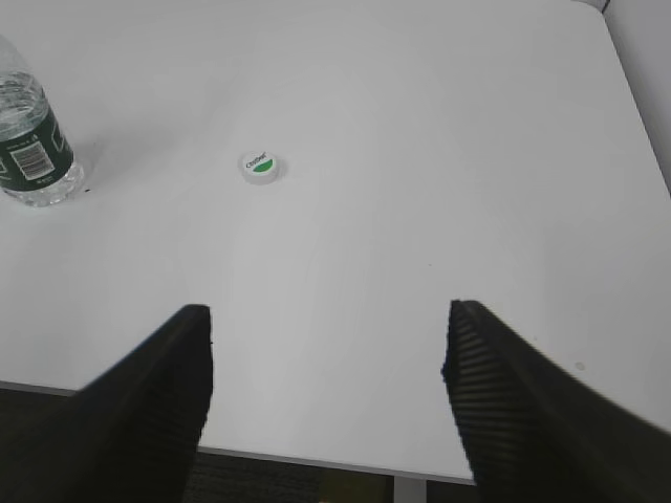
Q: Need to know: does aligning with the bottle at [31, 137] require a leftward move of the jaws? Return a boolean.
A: true
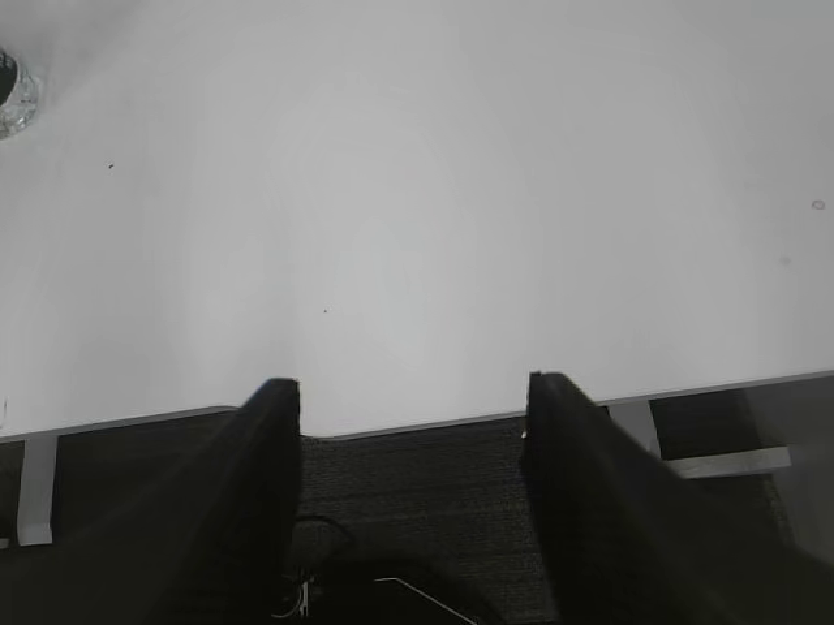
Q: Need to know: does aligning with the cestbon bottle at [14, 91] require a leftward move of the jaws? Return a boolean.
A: true
